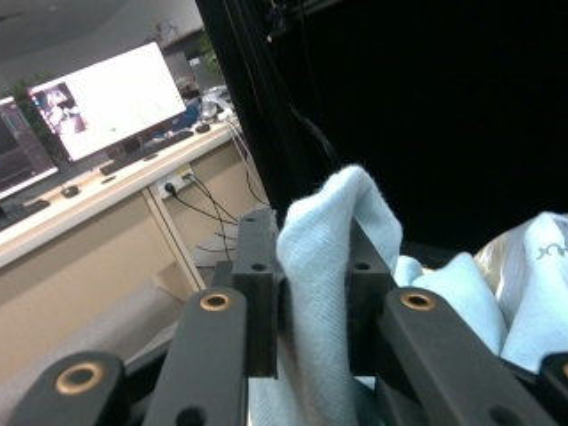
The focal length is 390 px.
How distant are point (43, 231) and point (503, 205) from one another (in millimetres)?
1476

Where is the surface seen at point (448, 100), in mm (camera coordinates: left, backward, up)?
(-454, -1091, 313)

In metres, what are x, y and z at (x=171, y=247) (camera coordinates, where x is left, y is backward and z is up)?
(0.489, -1.641, -0.149)

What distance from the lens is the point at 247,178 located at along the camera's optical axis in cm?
184.1

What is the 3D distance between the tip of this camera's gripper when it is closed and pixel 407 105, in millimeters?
1166

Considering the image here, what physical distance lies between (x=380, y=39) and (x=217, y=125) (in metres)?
0.905

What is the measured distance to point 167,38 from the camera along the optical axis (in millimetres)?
6267

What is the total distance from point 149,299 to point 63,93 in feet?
3.807

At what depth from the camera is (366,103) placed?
4.122 ft

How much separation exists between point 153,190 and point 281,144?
1.834ft

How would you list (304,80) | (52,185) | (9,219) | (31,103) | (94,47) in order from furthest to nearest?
(94,47) > (52,185) > (31,103) > (9,219) > (304,80)

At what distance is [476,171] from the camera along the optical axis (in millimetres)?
1154

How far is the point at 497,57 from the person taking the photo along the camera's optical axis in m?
0.961

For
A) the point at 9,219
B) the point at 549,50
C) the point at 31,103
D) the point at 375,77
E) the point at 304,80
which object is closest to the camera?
the point at 549,50

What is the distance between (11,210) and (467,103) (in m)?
1.771

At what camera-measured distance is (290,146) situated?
143.4 cm

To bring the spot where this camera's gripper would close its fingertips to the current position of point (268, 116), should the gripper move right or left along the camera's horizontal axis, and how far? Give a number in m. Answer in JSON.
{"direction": "left", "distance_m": 0.061}

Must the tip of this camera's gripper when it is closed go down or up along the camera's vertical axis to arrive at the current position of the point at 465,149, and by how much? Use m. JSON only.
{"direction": "up", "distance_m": 0.190}

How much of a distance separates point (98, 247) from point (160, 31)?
19.561 ft

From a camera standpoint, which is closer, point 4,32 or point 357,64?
point 357,64

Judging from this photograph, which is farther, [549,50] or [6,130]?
[6,130]

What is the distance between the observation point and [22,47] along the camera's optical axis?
17.692ft

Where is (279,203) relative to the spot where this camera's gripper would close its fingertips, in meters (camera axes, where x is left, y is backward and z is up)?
(0.025, -1.476, 0.048)

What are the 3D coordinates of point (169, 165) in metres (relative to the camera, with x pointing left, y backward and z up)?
(0.472, -1.563, 0.194)

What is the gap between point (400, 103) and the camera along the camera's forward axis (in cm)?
118.6

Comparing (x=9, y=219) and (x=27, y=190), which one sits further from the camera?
(x=27, y=190)

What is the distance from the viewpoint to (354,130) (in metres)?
1.342
